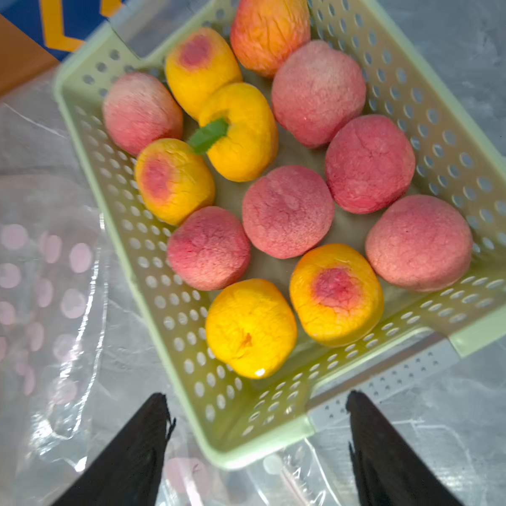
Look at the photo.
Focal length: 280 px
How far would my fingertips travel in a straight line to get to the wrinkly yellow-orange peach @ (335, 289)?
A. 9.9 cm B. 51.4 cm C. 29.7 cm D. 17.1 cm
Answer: A
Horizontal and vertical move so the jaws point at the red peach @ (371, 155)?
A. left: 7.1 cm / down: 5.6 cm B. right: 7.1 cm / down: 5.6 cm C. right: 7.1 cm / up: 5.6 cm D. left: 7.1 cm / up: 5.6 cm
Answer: C
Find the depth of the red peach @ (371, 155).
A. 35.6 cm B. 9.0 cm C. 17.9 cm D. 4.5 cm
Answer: C
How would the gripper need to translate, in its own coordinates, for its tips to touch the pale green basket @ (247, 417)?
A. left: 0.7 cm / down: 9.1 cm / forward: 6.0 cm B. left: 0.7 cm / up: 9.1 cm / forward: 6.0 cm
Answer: A
